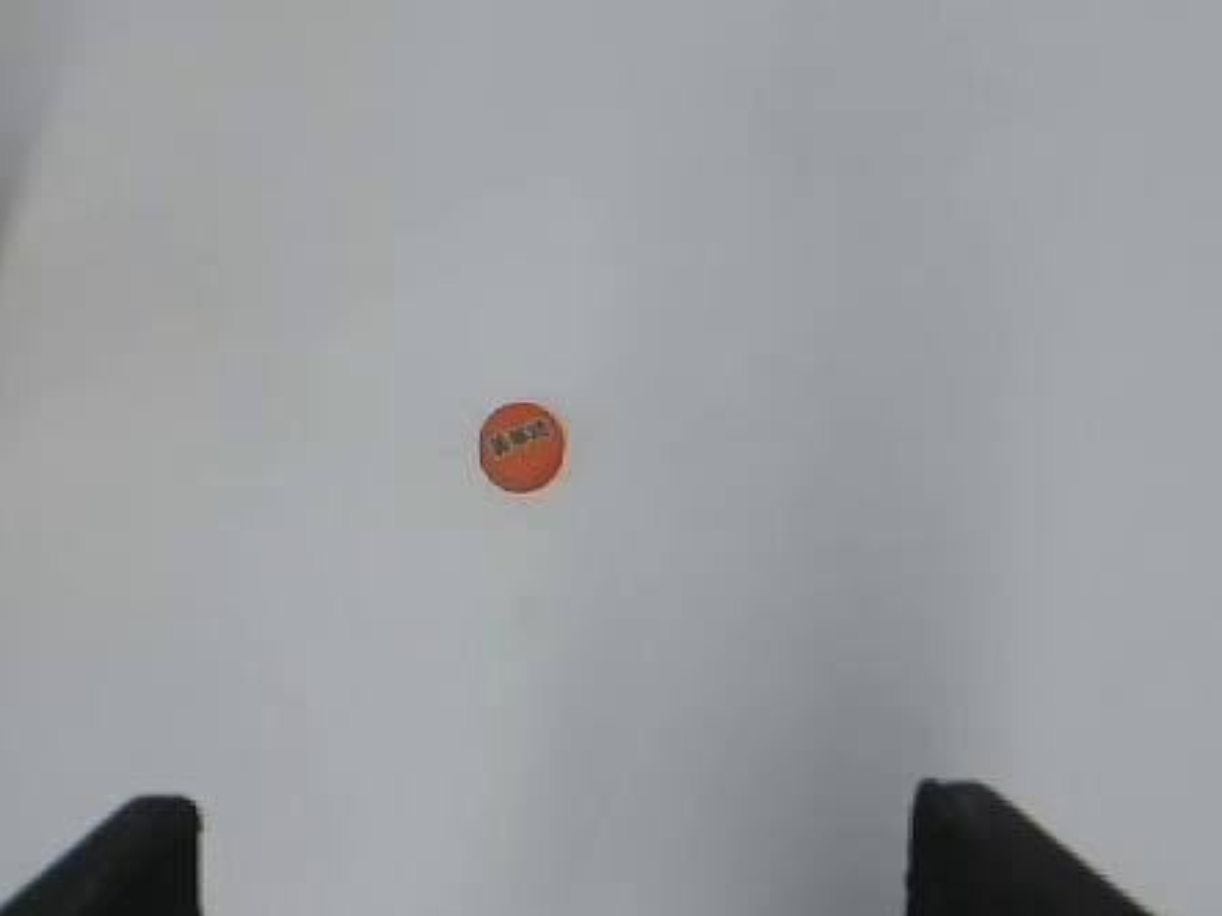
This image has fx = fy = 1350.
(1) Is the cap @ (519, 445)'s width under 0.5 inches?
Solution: No
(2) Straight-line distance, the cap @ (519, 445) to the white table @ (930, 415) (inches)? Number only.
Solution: 5.7
